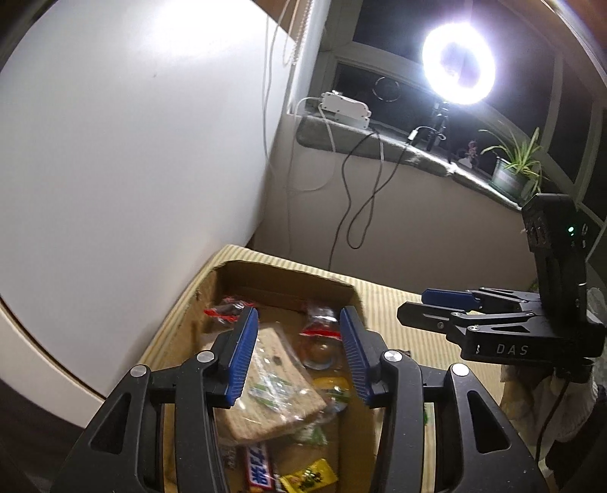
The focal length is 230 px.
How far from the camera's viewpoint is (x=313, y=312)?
24.1 centimetres

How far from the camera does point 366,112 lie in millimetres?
539

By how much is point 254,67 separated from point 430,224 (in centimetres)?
59.8

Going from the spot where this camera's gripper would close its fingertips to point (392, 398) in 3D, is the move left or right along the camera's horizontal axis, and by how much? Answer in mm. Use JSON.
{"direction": "right", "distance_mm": 29}

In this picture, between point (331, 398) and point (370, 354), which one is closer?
point (370, 354)

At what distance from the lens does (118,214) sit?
147mm

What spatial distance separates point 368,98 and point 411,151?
85.1cm

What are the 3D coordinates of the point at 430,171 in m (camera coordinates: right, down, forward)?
(0.351, -0.214, 0.523)

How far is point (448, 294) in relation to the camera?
0.19 meters

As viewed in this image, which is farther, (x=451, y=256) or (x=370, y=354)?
(x=451, y=256)

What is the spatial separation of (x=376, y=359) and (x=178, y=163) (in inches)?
9.74

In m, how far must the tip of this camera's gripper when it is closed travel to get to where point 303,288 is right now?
0.15

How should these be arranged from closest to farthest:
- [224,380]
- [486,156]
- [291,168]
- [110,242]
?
[224,380], [110,242], [291,168], [486,156]

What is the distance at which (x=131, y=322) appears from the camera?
0.615ft

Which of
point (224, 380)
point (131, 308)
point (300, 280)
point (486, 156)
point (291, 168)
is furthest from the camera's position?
point (486, 156)

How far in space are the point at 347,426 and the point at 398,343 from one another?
0.15 meters

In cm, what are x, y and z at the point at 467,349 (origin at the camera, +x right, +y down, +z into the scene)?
(9.3, 5.4, 9.6)

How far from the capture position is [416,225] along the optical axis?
0.61 meters

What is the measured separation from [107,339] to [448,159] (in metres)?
0.86

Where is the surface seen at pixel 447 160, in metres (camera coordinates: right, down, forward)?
(0.453, -0.277, 0.567)

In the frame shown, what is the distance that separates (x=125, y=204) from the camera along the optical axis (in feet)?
0.50

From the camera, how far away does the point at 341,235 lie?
2.254 feet

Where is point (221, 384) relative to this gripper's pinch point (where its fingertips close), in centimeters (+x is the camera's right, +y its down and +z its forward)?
(-2.7, 1.2, -6.2)

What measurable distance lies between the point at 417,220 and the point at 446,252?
0.16m

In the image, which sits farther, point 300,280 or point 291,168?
point 291,168

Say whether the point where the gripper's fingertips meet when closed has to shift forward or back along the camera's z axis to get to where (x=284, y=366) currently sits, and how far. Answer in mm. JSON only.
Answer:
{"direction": "forward", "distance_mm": 59}

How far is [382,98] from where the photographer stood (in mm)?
1060
